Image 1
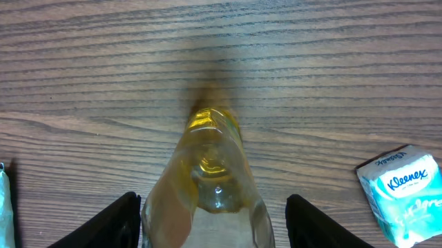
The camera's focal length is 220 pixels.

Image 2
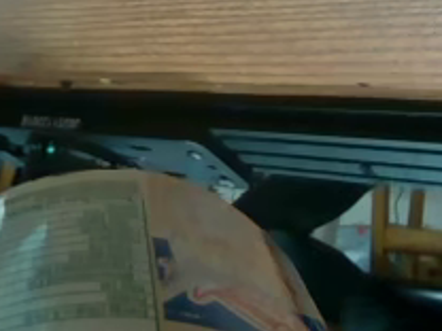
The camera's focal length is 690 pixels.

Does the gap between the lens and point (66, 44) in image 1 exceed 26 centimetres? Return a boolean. False
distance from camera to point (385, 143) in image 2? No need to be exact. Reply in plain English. The depth at point (385, 143) in image 2 is 30 centimetres.
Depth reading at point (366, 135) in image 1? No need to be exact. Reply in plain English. By my estimate, point (366, 135) in image 1 is 19 centimetres from the camera.
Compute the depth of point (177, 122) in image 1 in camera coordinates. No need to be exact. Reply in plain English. The camera is separated from point (177, 122) in image 1 by 19 centimetres.
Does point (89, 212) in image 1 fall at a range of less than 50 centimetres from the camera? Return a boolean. True
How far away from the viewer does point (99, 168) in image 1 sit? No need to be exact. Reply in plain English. The distance from the camera to point (99, 168) in image 1 comes out to 20 centimetres.
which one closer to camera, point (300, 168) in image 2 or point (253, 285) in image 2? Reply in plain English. In the comparison between point (300, 168) in image 2 and point (253, 285) in image 2, the closer to the camera is point (253, 285) in image 2.
